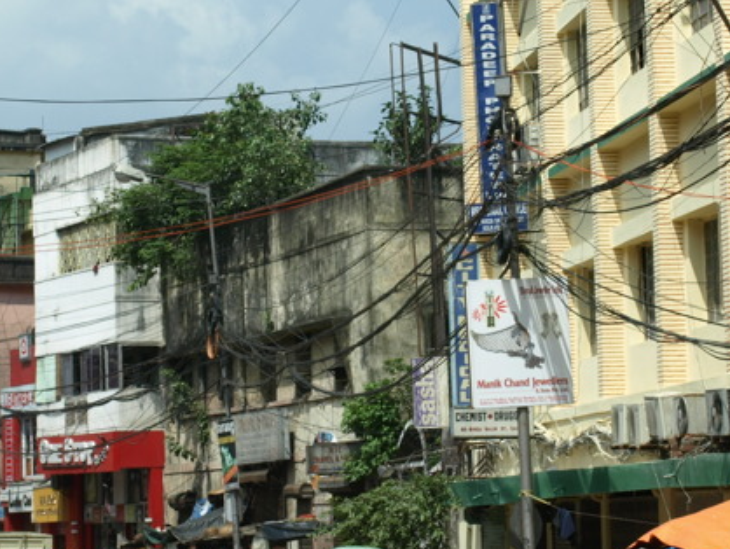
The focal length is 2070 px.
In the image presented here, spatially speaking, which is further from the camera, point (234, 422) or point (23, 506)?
point (23, 506)

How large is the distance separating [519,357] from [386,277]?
23610 millimetres

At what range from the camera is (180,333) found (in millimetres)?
57030

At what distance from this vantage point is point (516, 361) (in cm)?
2418

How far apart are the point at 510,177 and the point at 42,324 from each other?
42.3m

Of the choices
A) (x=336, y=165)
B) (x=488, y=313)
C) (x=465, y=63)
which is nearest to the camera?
(x=488, y=313)

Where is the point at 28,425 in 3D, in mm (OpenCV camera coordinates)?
(-11316, 5085, 69753)

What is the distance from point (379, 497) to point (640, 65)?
38.1 feet

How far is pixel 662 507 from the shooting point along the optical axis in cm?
2825

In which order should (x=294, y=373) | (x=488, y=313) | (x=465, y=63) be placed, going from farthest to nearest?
(x=294, y=373) → (x=465, y=63) → (x=488, y=313)

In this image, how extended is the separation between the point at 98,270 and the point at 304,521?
17517 mm

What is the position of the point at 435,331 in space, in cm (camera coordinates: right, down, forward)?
(136, 109, 3976)

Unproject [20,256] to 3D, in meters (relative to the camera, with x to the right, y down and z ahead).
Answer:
(-12.81, -0.68, 76.91)

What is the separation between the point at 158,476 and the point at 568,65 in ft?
91.9

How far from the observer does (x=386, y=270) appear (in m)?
47.7

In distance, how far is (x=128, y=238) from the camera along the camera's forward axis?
57.9 meters

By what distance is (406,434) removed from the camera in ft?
146

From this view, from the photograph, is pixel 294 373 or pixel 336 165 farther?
pixel 336 165

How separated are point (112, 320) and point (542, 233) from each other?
1080 inches

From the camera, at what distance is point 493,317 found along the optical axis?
80.0ft

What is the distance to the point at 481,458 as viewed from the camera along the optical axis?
122 ft

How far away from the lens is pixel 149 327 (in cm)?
6043

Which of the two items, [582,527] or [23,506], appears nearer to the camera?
[582,527]
